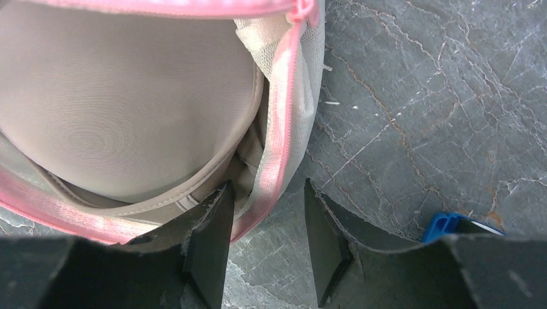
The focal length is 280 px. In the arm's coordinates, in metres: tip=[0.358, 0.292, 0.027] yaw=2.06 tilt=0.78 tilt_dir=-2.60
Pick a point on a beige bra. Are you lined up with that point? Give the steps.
Beige bra: at (123, 96)
Where the gripper would land if lowered vertically: (269, 186)
Offset right in the picture ≈ -0.067 m
Offset up in the picture ≈ 0.046 m
Picture right, in the arm's axes = (cos(yaw), sin(yaw)) = (cos(2.06), sin(2.06)) = (-0.470, 0.883)
Picture up, in the arm's axes = (-sin(yaw), cos(yaw)) = (-0.883, -0.470)
Move = offset right × picture right + offset up × picture up = -0.067 × (-0.470, 0.883) + 0.046 × (-0.883, -0.470) = (-0.009, -0.081) m
New position = tip + move = (0.358, 0.292) + (-0.009, -0.081) = (0.349, 0.211) m
Distance to move = √((-0.009)² + (-0.081)²) = 0.081 m
Lined up (within 0.02 m)? 0.081 ≥ 0.02, so no
